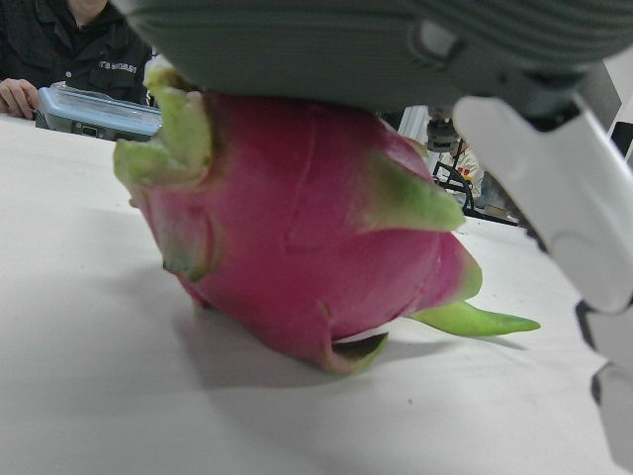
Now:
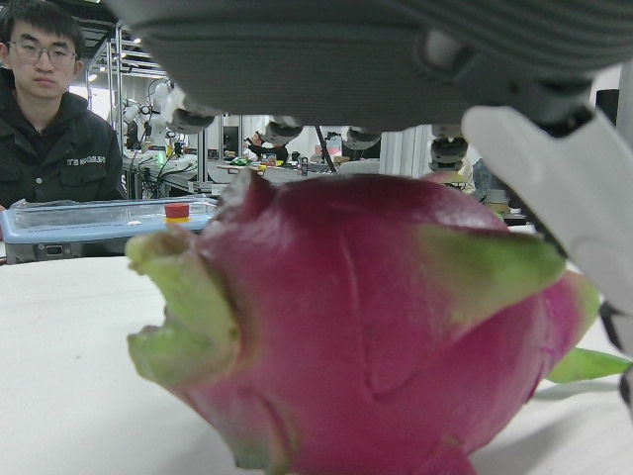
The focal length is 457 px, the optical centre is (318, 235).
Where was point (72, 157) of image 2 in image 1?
[105, 60]
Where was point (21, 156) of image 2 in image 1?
[57, 46]
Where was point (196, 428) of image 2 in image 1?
hidden
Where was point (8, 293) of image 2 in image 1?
[55, 149]
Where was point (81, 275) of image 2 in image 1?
hidden
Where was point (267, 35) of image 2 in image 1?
moved
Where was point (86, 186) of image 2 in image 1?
[112, 92]
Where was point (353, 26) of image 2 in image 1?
moved
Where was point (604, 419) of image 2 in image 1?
[521, 345]
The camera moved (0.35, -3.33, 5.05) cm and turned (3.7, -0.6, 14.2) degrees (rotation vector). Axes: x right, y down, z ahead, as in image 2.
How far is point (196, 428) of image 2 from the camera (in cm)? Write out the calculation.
Same point in image 1: hidden, so can't triangulate
Depth by eye ≈ 18.4 cm
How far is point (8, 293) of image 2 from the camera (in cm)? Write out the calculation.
Same point in image 1: (55, 149)
Lens distortion: small
With the camera's turn undone = (55, 149) rotated by (-3.7, 0.6, -14.2) degrees = (53, 245)
Parallax in y = 245 - 293 = -48 px
Pixels from centre = 245 - 235 = 10 px
Depth = (focal length * move down - pixels from centre * move ahead) / parallax = (457 * (-3.33) - 10 * 5.05) / (-48) = (-1521.81 - 50.5) / (-48) = -1572.31 / (-48) = 32.8 cm
